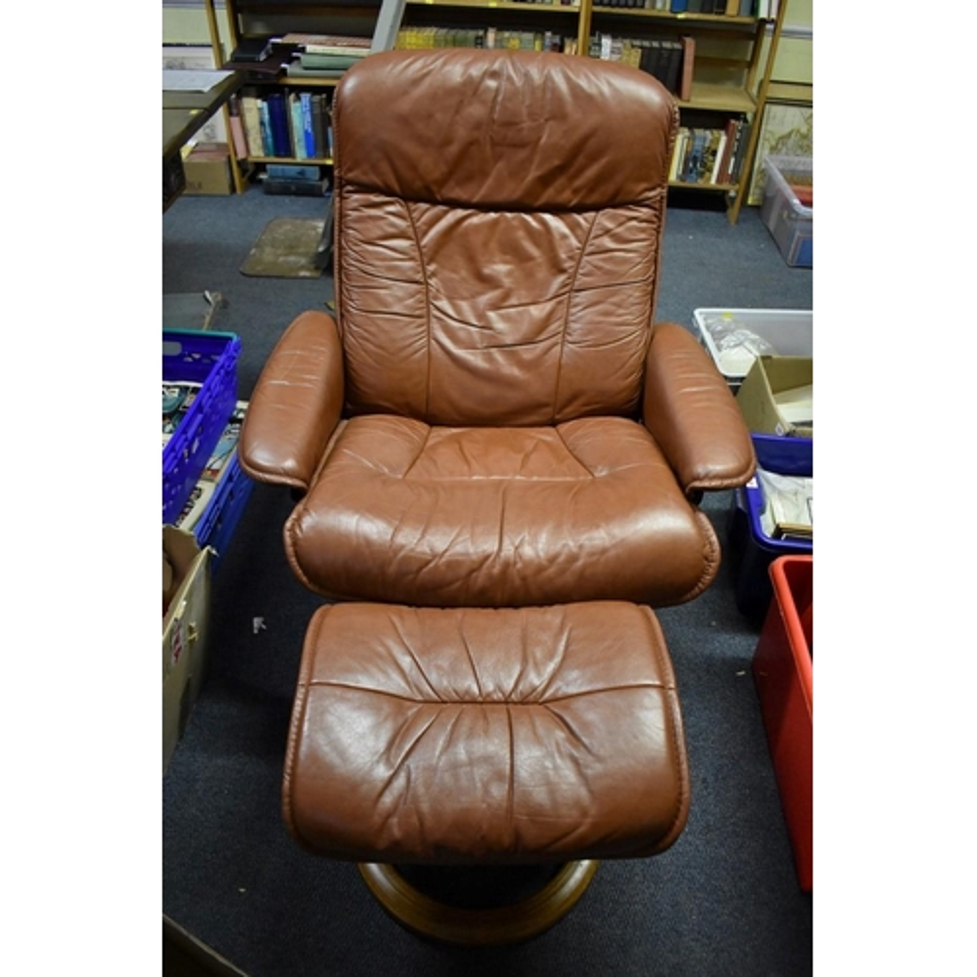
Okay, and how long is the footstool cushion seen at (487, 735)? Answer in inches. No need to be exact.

18 in

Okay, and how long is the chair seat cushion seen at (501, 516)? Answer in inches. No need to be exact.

22 in

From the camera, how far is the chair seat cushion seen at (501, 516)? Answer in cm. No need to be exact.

155 cm

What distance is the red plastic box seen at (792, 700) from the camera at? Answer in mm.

1589 mm

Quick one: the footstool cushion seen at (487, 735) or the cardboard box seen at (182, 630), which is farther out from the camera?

The cardboard box

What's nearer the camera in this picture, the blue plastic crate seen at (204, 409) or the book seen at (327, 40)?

The blue plastic crate

